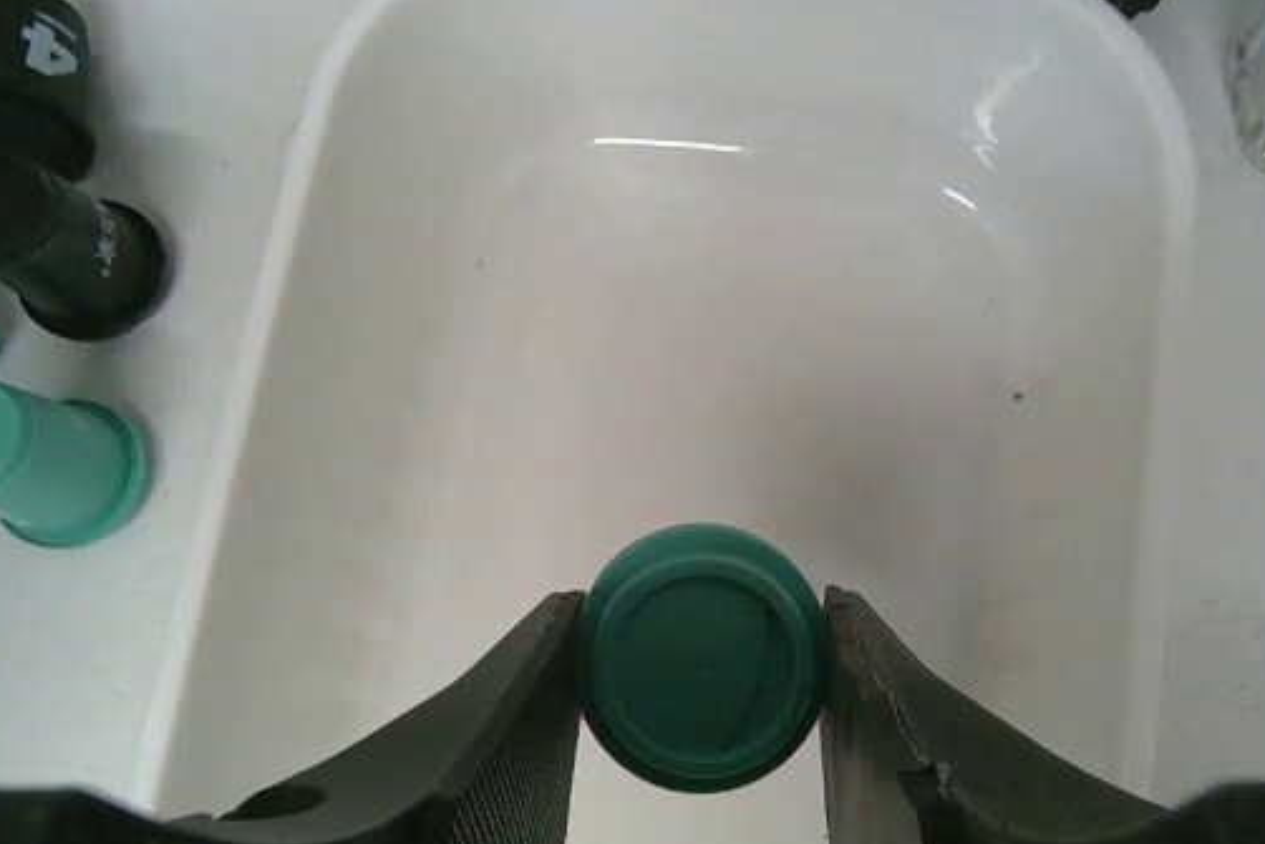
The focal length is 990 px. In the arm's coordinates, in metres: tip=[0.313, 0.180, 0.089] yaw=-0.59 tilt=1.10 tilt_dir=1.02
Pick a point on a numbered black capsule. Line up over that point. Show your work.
Numbered black capsule: pixel (8, 94)
Going straight down, the gripper lands at: (665, 624)
Error right in the image ≈ -0.160 m
Error up in the image ≈ 0.130 m
Image right, in the arm's axes = (cos(yaw), sin(yaw)) = (cos(-0.59), sin(-0.59)) = (0.831, -0.556)
Image up, in the arm's axes = (-sin(yaw), cos(yaw)) = (0.556, 0.831)
Move = error right * image right + error up * image up = -0.160 * (0.831, -0.556) + 0.130 * (0.556, 0.831) = (-0.061, 0.197) m
Goal = tip + move = (0.313, 0.180) + (-0.061, 0.197) = (0.252, 0.377) m
Length of the move = sqrt((-0.061)^2 + 0.197^2) = 0.206 m
Already lined up (within 0.02 m)? 0.206 >= 0.02, so no
